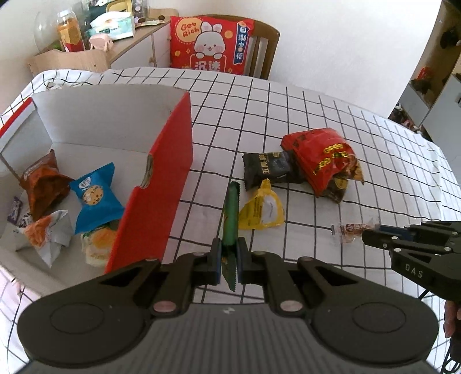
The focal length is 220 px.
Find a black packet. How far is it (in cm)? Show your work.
Location: (276, 167)
Opposite edges: (244, 172), (297, 164)
Size in the image = sqrt((297 - 244)**2 + (172 - 164)**2) = 54 px
Physical size ~ 6.9 cm
Depth = focal length * physical size / size in the image = 220 * 6.9 / 54 = 28.1 cm
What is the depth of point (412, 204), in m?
0.282
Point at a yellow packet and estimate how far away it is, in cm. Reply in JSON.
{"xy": [263, 212], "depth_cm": 21.3}
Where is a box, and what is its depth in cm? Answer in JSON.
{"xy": [138, 127], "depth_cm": 24.9}
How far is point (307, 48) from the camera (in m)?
0.818
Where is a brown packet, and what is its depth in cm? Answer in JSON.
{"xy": [45, 186], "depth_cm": 19.7}
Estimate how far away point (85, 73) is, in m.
0.414
